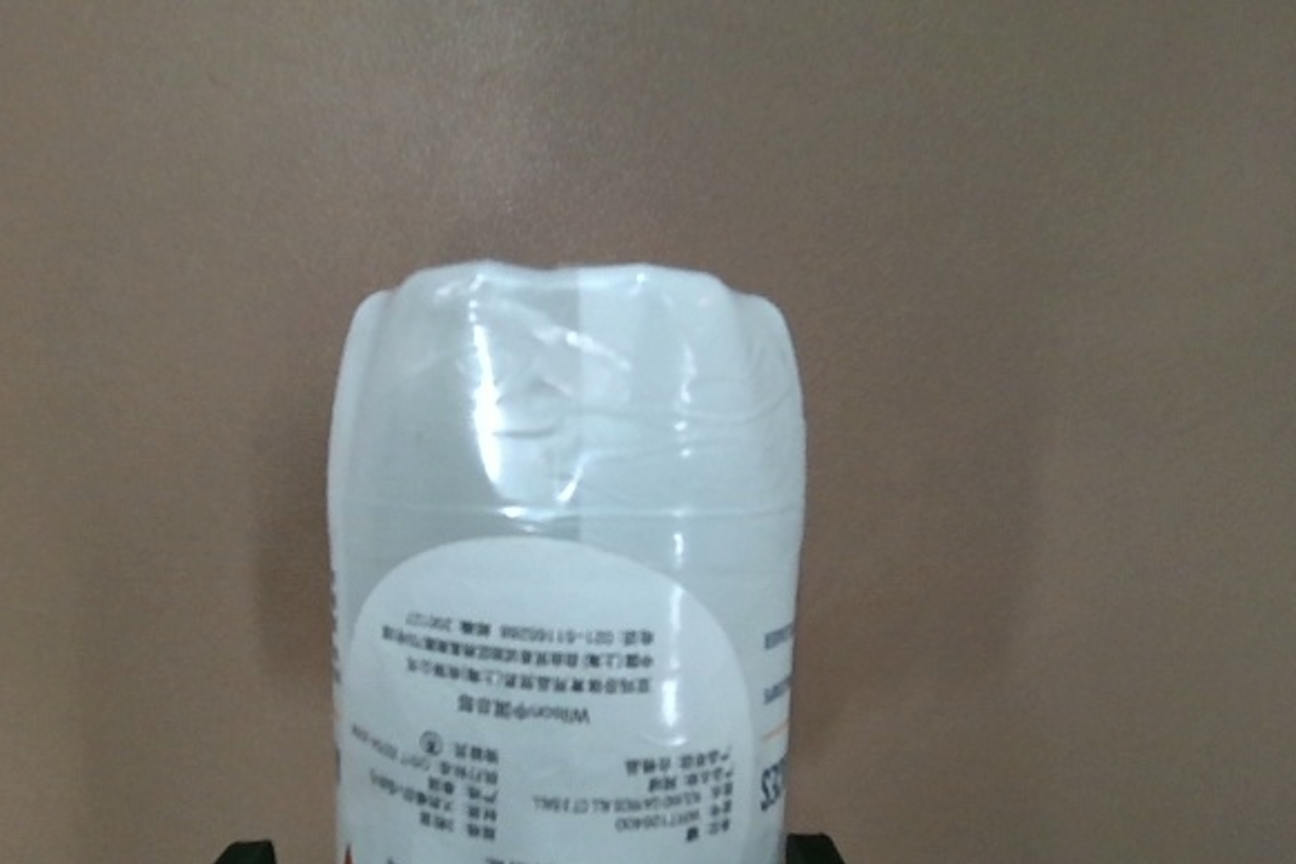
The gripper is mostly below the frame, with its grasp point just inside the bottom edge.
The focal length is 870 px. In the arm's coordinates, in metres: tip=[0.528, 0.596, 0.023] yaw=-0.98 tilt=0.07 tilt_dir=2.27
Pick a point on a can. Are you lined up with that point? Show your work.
Can: pixel (560, 671)
Going straight down, the gripper lands at: (531, 851)
Offset right in the picture ≈ 0.011 m
Offset up in the picture ≈ 0.048 m
Picture right, in the arm's axes = (cos(yaw), sin(yaw)) = (cos(-0.98), sin(-0.98)) = (0.557, -0.830)
Picture up, in the arm's axes = (-sin(yaw), cos(yaw)) = (0.830, 0.557)
Move = offset right × picture right + offset up × picture up = 0.011 × (0.557, -0.830) + 0.048 × (0.830, 0.557) = (0.046, 0.018) m
Goal = tip + move = (0.528, 0.596) + (0.046, 0.018) = (0.574, 0.614) m
Length of the move = √(0.046² + 0.018²) = 0.049 m
Lined up (within 0.02 m)? 0.049 ≥ 0.02, so no
